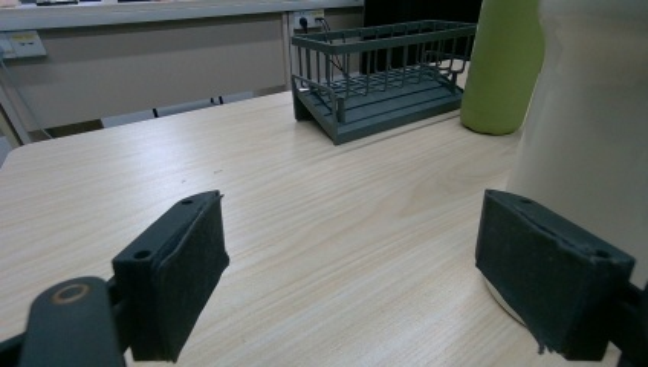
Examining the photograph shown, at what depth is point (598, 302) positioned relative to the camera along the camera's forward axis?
64 mm

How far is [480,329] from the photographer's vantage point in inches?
6.76

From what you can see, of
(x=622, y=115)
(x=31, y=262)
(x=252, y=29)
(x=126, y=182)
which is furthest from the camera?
(x=252, y=29)

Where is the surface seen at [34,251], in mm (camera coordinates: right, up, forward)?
(-205, -48, 233)

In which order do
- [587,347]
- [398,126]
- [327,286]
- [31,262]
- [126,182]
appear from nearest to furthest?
[587,347] < [327,286] < [31,262] < [126,182] < [398,126]

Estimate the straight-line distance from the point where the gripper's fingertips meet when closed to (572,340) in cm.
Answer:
6.7

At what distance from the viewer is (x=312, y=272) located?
21.0 centimetres

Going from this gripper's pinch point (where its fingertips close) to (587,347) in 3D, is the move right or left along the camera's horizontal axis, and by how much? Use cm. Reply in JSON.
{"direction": "right", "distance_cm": 4.4}

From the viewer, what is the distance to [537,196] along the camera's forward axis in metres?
0.148

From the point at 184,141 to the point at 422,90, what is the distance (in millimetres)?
317

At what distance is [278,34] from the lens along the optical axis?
1.603 meters

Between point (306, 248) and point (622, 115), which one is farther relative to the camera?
point (306, 248)

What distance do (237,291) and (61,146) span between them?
0.343 meters

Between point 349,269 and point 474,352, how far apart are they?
0.081m

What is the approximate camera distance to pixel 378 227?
24.7 cm

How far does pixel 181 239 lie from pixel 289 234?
171 millimetres

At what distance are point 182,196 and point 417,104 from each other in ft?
1.004

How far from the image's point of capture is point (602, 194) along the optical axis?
0.127 m

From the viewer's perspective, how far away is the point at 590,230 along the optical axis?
134 millimetres

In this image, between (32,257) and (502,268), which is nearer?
(502,268)

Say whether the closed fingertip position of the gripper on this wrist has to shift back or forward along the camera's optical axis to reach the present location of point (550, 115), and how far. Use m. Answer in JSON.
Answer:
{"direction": "forward", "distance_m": 0.023}

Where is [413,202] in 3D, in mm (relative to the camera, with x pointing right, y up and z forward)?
(74, -15, 273)

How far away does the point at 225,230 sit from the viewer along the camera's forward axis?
249mm

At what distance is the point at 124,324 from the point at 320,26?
5.963 feet

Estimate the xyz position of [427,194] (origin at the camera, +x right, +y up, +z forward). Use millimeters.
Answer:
(88, -10, 283)

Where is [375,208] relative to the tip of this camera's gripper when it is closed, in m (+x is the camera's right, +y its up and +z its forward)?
(0.032, -0.013, 0.154)

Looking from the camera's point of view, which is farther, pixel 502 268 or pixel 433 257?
pixel 433 257
